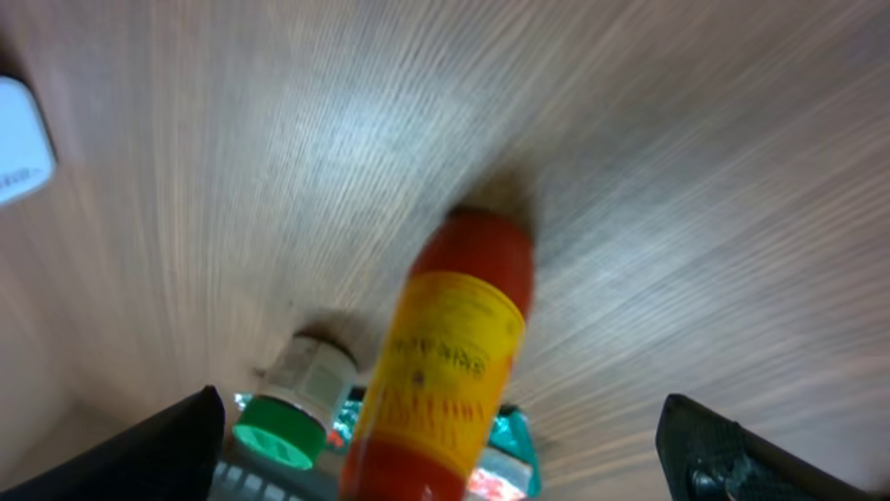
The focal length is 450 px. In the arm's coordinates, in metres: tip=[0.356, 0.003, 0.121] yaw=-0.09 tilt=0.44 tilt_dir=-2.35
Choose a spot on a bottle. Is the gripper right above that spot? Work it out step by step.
Bottle: pixel (452, 343)
Where the gripper would land: (537, 116)
Offset right in the image ≈ -0.013 m
Offset up in the image ≈ -0.064 m
Image right, in the arm's axes = (cos(yaw), sin(yaw)) = (cos(-0.09), sin(-0.09)) = (0.996, -0.090)
Image up, in the arm's axes = (-sin(yaw), cos(yaw)) = (0.090, 0.996)
Move = offset right × image right + offset up × image up = -0.013 × (0.996, -0.090) + (-0.064) × (0.090, 0.996) = (-0.019, -0.063) m
New position = tip + move = (0.356, 0.003) + (-0.019, -0.063) = (0.337, -0.060) m
Length of the move = √((-0.019)² + (-0.063)²) = 0.066 m
Lined up (within 0.02 m)? 0.066 ≥ 0.02, so no
